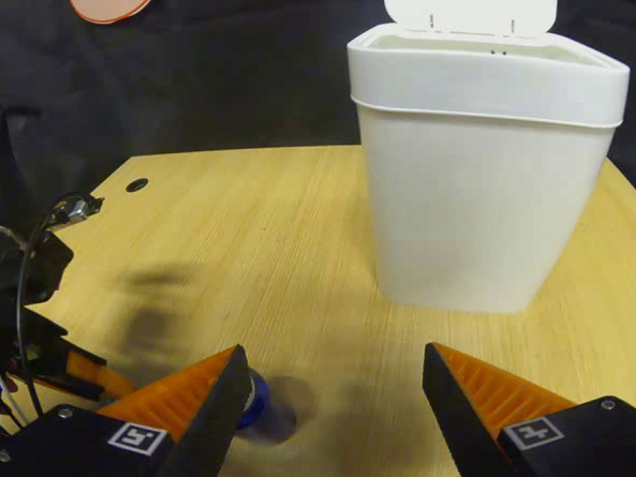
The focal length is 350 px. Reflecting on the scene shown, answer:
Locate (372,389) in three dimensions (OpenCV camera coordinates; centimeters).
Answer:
(4.6, 15.3, 27.5)

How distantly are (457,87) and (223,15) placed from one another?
44.3 centimetres

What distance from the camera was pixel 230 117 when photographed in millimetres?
589

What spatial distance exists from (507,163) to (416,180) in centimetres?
6.4

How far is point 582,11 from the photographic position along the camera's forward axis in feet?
0.819

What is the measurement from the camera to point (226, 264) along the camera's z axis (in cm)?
42.3

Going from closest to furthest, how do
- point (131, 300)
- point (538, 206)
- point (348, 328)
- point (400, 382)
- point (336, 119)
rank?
1. point (538, 206)
2. point (400, 382)
3. point (348, 328)
4. point (131, 300)
5. point (336, 119)

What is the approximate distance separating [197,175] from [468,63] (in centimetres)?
55.6

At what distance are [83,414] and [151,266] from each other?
0.402 m

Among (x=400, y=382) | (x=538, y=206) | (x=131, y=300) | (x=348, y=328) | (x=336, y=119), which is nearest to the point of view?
(x=538, y=206)

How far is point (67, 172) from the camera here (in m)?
0.729

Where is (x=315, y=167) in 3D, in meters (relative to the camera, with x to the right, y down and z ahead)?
(-0.004, -0.131, 0.551)

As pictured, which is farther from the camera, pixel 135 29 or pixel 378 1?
pixel 135 29

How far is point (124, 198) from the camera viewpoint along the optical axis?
603mm

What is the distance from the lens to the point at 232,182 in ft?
1.854

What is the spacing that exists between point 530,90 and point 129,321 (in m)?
0.470

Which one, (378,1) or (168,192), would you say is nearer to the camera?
(378,1)

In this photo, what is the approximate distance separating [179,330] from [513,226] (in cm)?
35.1

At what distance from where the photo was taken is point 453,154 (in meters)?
0.198

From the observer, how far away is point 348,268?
38.6cm

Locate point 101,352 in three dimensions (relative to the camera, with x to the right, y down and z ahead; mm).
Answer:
(-265, 166, 341)

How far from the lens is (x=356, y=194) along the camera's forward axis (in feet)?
1.580

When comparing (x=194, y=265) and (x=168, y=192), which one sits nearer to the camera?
(x=194, y=265)
